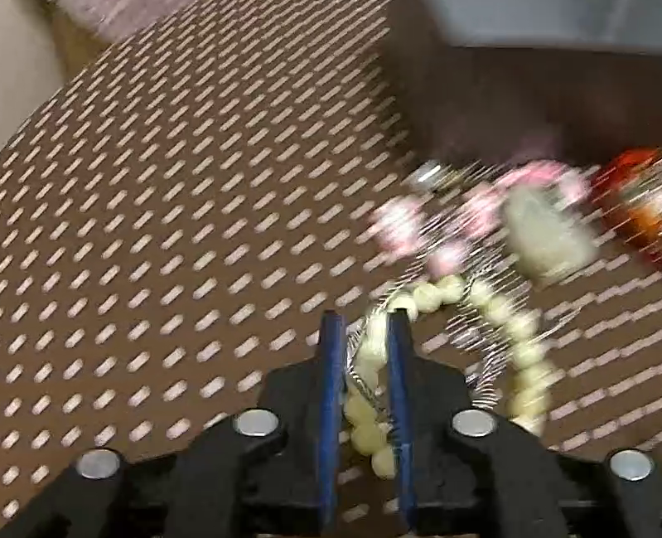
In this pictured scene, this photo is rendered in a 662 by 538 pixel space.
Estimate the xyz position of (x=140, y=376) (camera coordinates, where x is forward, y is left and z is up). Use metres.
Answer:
(0.151, 0.060, -0.035)

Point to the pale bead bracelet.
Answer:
(476,339)

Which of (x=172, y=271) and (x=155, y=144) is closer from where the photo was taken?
(x=172, y=271)

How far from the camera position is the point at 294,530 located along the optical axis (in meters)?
0.070

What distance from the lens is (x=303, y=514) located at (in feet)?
0.225

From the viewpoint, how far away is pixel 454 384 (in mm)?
95

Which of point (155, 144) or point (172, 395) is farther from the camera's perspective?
point (155, 144)

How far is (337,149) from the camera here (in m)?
0.209

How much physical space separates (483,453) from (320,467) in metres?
0.025

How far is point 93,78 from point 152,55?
34 mm

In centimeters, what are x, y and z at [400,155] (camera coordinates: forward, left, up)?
(20.8, -2.9, 4.7)

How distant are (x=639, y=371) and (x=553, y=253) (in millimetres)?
55

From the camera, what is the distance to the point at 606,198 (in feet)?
0.633

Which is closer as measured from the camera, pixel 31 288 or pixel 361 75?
pixel 31 288

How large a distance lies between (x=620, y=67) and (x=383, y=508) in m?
0.172

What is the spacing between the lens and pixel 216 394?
151mm

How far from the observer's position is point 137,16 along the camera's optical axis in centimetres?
87.7

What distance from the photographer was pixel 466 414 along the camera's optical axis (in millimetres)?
83
